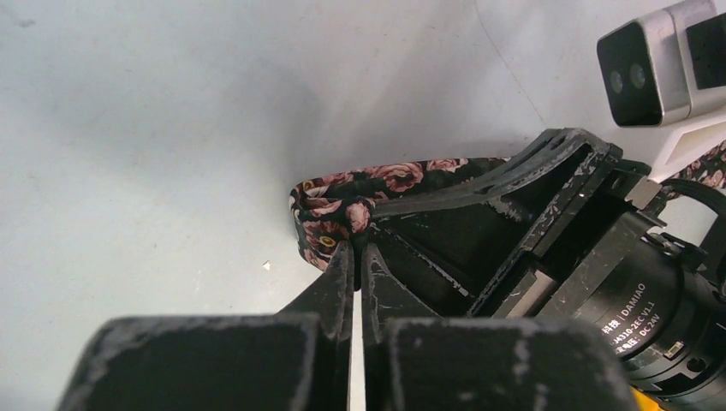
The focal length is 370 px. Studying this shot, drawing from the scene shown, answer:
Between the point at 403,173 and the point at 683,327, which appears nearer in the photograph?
the point at 683,327

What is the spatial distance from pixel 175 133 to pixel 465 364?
0.146 m

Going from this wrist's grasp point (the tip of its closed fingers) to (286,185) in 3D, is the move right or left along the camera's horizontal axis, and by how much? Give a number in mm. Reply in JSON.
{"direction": "left", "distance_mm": 35}

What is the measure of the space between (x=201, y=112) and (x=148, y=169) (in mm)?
30

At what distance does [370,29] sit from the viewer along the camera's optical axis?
17.3 cm

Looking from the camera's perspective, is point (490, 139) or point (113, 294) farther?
point (490, 139)

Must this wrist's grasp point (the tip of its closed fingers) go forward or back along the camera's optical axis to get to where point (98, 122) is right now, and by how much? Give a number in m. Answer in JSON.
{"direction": "back", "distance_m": 0.019}

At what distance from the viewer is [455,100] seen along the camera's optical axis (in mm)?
214

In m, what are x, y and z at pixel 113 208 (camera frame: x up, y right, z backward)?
(-0.001, -0.097, -0.141)

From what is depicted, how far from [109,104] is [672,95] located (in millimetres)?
202

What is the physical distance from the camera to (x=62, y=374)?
14.9cm

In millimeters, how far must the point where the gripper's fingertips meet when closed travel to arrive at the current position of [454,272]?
42

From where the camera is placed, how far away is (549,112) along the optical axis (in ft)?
0.868

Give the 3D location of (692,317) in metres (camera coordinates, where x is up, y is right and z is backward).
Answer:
(-0.042, 0.123, -0.137)

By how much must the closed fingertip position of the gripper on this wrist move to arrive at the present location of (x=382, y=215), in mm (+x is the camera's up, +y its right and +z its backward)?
(14, 10, -14)

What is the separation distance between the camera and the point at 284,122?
16.5 cm

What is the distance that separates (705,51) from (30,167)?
235mm

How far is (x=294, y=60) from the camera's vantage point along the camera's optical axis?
16.0 centimetres

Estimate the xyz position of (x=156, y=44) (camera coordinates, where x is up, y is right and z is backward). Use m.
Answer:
(0.059, -0.076, -0.132)

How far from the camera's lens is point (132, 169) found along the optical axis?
14.0 centimetres

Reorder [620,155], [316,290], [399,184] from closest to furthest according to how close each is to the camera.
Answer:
[316,290]
[620,155]
[399,184]

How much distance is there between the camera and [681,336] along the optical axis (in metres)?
0.136

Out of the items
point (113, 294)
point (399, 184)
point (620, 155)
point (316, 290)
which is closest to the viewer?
point (316, 290)

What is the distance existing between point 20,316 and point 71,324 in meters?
0.016

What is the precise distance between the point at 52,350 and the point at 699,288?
255 millimetres

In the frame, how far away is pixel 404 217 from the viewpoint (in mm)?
162
